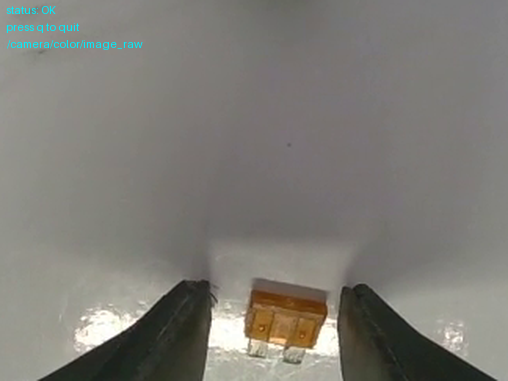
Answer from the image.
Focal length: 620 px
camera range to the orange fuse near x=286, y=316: 14.9 centimeters.
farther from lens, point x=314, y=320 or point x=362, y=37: Point x=314, y=320.
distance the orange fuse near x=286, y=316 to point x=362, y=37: 6.7 centimeters.
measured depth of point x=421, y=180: 13.7 centimeters.
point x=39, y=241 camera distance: 14.8 centimeters.
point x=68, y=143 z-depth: 13.8 centimeters.
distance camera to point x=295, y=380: 16.0 centimeters.
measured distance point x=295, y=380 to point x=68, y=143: 8.3 centimeters.
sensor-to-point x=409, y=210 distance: 14.0 centimeters.
